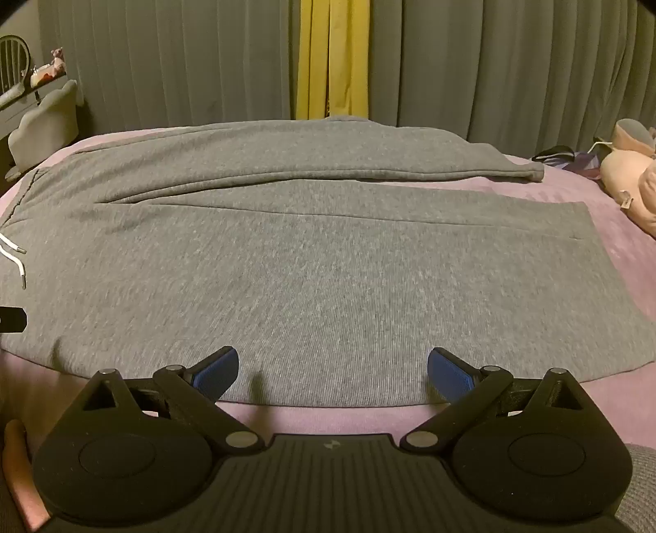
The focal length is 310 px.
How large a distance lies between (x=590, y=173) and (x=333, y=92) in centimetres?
101.6

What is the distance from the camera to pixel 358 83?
100.4 cm

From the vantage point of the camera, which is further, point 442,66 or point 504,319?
point 442,66

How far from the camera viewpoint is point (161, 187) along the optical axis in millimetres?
289

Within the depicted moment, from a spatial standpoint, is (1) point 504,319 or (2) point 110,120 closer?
(1) point 504,319

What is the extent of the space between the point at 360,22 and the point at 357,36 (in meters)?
0.062

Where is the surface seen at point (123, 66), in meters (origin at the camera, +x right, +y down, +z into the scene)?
(-1.134, -1.154, 0.996)

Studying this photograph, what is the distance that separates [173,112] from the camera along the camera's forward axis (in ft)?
3.944

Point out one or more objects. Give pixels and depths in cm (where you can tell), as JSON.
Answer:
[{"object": "yellow strip", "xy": [332, 62], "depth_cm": 95.9}, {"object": "pink plush toy", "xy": [632, 172]}, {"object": "pants", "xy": [328, 267]}, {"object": "cuff", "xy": [529, 172]}]

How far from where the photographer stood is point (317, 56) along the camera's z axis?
0.960m

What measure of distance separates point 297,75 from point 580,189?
1.115m

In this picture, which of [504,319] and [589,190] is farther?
[589,190]

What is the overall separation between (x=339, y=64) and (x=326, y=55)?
0.225ft

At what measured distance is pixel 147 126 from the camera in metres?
1.263

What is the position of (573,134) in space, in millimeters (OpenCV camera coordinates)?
(1014, -647, 905)

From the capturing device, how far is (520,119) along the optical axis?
98.6 cm

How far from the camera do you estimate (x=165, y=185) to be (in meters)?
0.289

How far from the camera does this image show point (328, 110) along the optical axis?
1.121m
